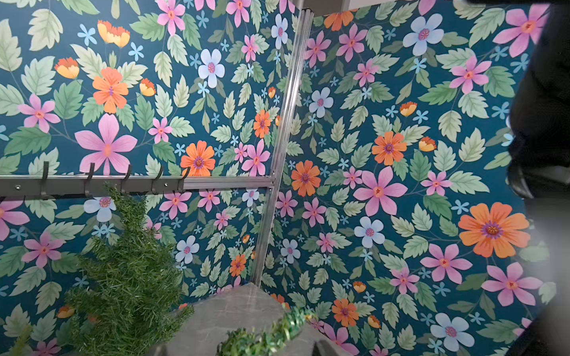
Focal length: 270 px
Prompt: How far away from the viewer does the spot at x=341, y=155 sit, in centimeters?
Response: Approx. 88.2 cm.

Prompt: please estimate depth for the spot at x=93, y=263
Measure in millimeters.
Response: Approx. 417 mm.

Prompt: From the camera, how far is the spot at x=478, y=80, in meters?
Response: Approx. 0.706 m.

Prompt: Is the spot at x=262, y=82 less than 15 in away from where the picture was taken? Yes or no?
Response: No.

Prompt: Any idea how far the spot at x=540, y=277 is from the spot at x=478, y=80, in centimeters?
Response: Approx. 42.4 cm.

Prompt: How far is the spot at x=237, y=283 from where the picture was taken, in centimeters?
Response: Approx. 100.4 cm.

